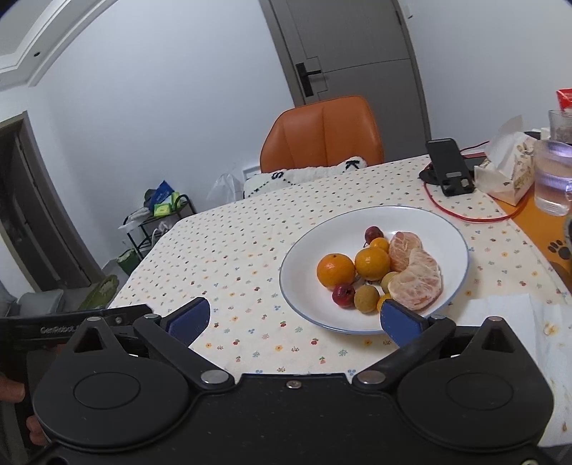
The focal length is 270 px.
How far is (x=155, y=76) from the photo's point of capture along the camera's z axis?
1512 millimetres

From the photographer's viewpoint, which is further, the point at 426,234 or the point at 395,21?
the point at 395,21

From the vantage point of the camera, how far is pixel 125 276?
219.8 cm

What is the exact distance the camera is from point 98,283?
2.294 meters

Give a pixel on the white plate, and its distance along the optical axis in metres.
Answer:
(307, 250), 0.337 metres

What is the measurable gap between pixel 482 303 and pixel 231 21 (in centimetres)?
196.0

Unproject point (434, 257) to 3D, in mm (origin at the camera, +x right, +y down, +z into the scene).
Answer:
(160, 24, 274)

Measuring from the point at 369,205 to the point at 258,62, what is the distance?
1552 mm

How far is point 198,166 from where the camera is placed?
1.890 m

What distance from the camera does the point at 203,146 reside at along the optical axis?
181.1 centimetres

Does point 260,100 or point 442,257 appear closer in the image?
point 442,257

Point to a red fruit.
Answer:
[343, 295]

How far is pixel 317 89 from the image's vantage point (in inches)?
61.29

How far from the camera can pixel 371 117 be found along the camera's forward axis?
0.734 m

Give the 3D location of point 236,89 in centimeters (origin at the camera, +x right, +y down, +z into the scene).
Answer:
(-39.5, -99.8, 158.7)

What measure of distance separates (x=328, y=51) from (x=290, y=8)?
0.406 meters

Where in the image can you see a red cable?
[484, 220]

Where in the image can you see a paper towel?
[508, 315]

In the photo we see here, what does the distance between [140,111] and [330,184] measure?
6.126 ft

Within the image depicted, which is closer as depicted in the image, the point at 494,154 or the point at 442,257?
the point at 442,257

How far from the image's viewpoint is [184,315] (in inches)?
3.93
